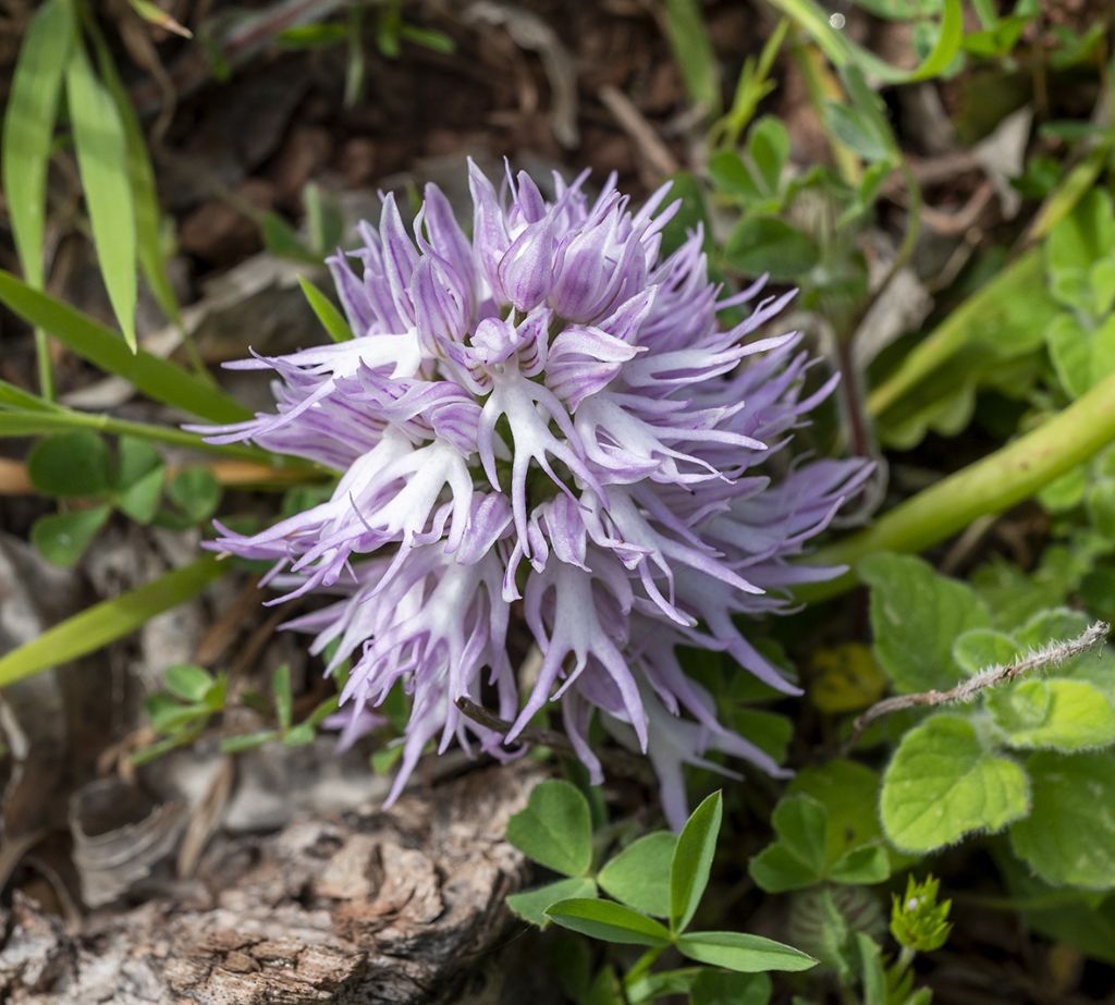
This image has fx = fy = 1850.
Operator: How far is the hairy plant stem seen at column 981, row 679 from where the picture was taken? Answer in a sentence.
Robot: The hairy plant stem seen at column 981, row 679 sits about 144 millimeters away.
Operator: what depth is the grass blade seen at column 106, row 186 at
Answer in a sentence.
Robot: I'd estimate 181 millimeters.
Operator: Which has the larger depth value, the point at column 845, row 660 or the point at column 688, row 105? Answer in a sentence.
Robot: The point at column 688, row 105 is the farther one.
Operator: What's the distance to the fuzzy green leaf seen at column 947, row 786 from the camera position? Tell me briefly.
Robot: Maybe 154 millimeters.
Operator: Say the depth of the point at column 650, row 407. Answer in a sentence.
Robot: I'd say 141 millimeters.
